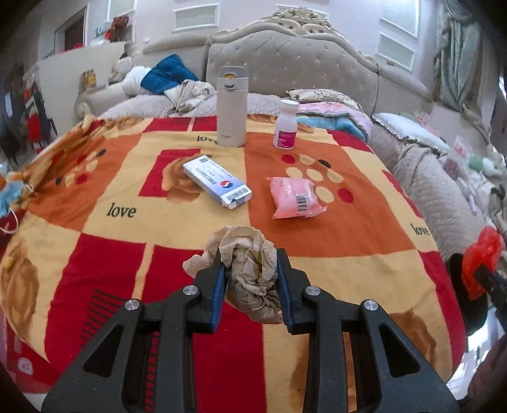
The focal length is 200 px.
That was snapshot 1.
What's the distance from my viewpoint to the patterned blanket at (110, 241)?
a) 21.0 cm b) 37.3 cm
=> a) 21.0 cm
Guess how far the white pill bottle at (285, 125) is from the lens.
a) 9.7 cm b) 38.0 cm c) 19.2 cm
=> b) 38.0 cm
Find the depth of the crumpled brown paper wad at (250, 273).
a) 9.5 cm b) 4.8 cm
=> a) 9.5 cm
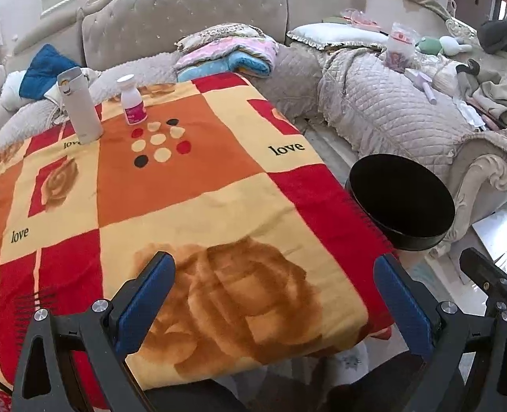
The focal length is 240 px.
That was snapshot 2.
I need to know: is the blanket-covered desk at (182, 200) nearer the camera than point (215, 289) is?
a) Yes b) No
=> b) No
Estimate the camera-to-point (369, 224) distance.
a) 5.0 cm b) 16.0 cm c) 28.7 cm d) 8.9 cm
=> c) 28.7 cm
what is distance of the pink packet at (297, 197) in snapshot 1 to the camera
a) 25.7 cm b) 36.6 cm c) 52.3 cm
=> a) 25.7 cm
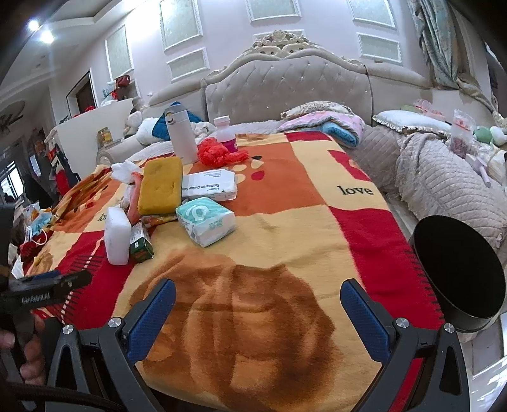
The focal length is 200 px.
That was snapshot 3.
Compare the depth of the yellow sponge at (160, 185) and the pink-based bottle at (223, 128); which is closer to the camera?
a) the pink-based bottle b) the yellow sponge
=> b) the yellow sponge
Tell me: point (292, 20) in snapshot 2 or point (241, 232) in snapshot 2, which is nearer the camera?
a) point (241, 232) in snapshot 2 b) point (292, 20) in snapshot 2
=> a) point (241, 232) in snapshot 2
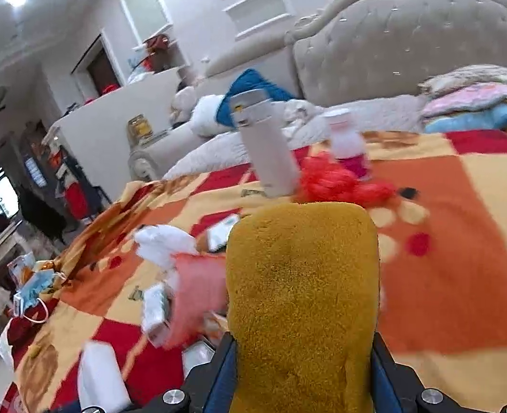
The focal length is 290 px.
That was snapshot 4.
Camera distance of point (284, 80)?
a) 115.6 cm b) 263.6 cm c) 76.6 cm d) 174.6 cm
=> d) 174.6 cm
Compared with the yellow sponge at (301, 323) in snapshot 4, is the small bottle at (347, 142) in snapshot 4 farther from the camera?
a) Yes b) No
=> a) Yes
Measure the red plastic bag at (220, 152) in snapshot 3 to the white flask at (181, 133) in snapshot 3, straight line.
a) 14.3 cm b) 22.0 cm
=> a) 14.3 cm
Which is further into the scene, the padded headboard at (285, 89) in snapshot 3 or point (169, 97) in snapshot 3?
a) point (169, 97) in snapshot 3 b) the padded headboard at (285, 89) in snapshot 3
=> a) point (169, 97) in snapshot 3
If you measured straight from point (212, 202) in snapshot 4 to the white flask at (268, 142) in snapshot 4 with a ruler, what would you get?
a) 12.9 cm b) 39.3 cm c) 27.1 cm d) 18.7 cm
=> d) 18.7 cm
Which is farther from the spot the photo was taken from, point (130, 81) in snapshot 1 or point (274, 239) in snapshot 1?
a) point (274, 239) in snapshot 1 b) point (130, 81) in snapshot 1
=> b) point (130, 81) in snapshot 1
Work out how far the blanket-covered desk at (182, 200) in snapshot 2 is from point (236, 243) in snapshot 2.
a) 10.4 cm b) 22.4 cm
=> a) 10.4 cm
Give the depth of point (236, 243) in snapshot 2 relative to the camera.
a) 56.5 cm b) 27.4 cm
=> b) 27.4 cm
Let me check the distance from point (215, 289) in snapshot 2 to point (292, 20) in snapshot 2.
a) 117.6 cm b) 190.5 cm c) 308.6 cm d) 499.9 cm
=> b) 190.5 cm
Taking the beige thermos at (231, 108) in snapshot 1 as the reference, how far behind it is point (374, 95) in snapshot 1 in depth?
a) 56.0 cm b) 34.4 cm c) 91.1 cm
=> c) 91.1 cm
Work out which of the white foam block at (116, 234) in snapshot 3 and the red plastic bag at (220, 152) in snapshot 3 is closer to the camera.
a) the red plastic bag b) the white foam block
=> b) the white foam block
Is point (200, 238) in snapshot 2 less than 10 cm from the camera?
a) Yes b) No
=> b) No
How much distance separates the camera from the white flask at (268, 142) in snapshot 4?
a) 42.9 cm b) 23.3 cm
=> a) 42.9 cm
